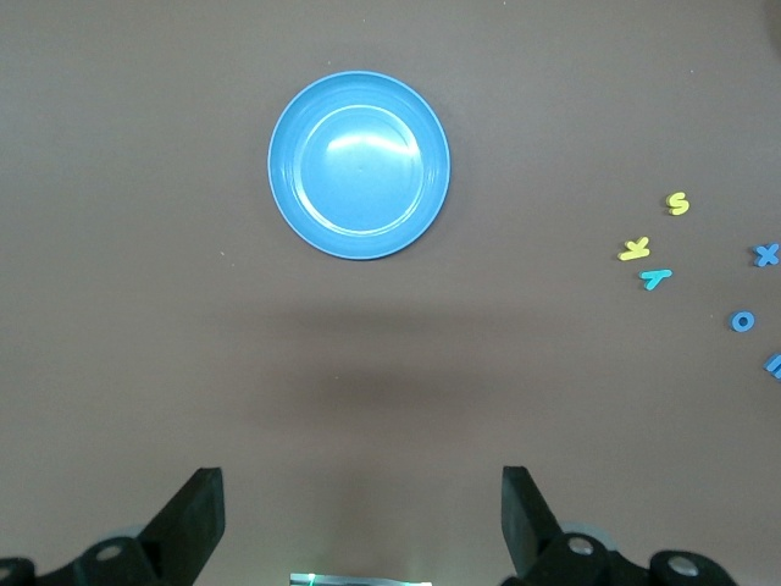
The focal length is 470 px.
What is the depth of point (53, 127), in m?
0.533
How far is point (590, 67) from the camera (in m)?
0.507
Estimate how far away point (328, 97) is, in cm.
50.9
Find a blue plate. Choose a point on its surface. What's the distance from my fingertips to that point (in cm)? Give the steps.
Where the fingertips would meet: pixel (364, 477), depth ≈ 16.4 cm
Blue plate: pixel (359, 155), depth ≈ 52.5 cm
Ahead = object depth - fingertip depth = 52.5 - 16.4 = 36.1 cm
Right of the fingertips ≈ -2.9 cm
Down from the fingertips ≈ -22.1 cm
Total distance = √(ahead² + right² + down²) = √(36.1² + (-2.9)² + (-22.1)²) = 42.4 cm
